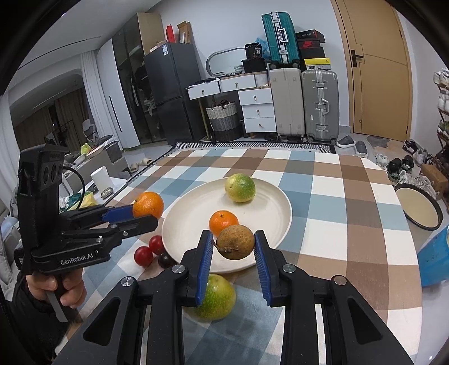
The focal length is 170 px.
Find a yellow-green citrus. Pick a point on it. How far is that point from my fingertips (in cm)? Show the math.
Where the fingertips would meet: at (234, 241), depth: about 12.9 cm
Yellow-green citrus: at (239, 187), depth: about 28.8 cm
Forward = object depth - fingertip depth = 28.8 - 12.9 = 15.9 cm
Right of the fingertips: about 1.1 cm
Down from the fingertips: about -4.8 cm
Straight-line distance = sqrt(forward^2 + right^2 + down^2) = sqrt(15.9^2 + 1.1^2 + (-4.8)^2) = 16.6 cm
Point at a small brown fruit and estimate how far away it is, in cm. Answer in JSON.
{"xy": [236, 242], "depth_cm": 11.4}
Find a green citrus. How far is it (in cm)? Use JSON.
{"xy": [218, 297], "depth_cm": 13.9}
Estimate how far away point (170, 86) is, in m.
1.823
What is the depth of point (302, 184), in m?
0.329
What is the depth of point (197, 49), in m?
1.762
